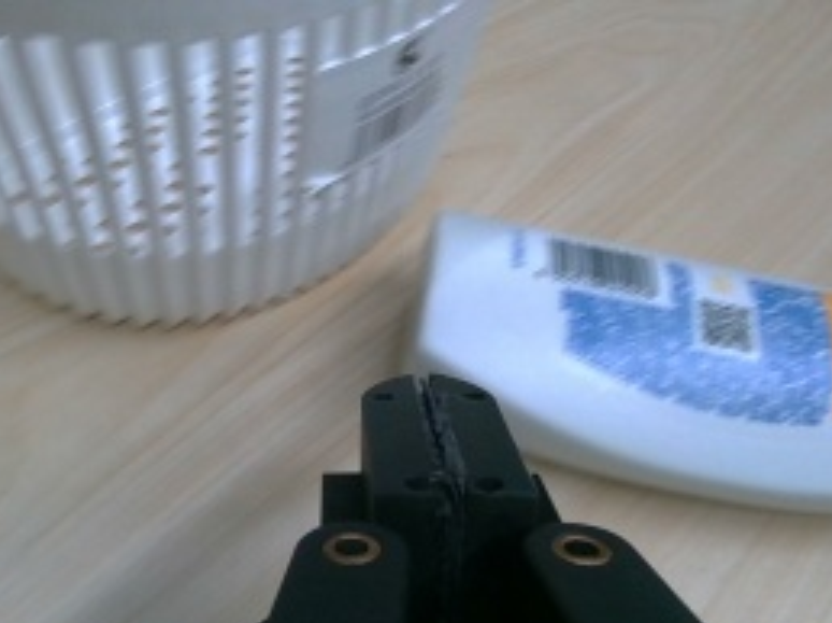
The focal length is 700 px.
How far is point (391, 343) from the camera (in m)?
0.189
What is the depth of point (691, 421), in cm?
15.2
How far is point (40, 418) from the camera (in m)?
0.165
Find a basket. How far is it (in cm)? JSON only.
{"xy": [172, 146], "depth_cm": 13.0}
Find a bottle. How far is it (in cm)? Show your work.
Pixel: (704, 379)
Opposite edges: (711, 494), (754, 279)
Size in the image = √((754 - 711)² + (494 - 279)²) = 219 px
True size ≈ 5.1 cm
Depth = focal length × true size / size in the image = 700 × 5.1 / 219 = 16.3 cm
